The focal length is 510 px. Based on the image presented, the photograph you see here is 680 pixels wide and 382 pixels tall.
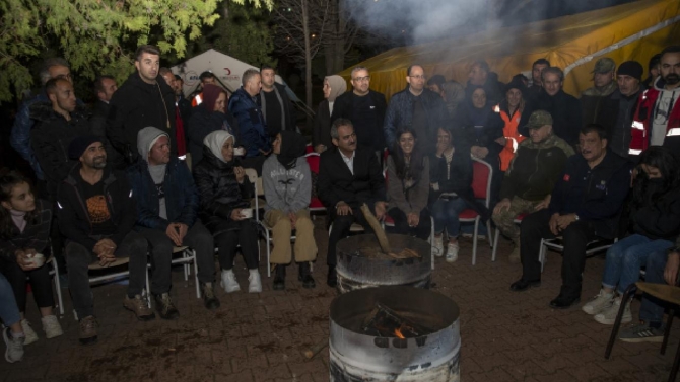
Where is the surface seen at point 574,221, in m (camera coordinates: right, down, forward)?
(2.45, 0.32, 5.26)

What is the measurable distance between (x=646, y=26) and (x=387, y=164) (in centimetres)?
475

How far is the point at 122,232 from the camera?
4.96 meters

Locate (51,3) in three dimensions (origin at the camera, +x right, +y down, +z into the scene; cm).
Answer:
(-290, -189, 508)

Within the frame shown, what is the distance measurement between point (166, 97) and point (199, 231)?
1641mm

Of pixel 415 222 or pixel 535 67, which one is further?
pixel 535 67

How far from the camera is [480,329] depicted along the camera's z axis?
4629 mm

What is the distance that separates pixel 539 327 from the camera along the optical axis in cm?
465

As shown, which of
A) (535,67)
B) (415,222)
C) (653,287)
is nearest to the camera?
(653,287)

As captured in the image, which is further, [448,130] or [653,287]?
[448,130]

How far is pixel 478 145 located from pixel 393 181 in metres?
1.76

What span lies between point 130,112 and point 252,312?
2.52 m

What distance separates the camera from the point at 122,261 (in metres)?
4.88

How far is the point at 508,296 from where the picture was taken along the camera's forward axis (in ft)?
17.6

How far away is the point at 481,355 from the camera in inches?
165

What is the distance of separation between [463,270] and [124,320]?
12.5ft

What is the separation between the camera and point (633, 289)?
424 cm

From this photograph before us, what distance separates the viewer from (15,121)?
546cm

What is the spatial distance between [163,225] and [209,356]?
61.9 inches

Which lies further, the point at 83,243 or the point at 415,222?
the point at 415,222

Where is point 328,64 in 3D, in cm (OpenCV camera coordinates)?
(-39, -426, 1697)

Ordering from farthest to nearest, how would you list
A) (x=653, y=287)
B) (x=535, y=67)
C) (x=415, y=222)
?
(x=535, y=67) > (x=415, y=222) > (x=653, y=287)

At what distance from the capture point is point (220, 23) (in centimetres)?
1703
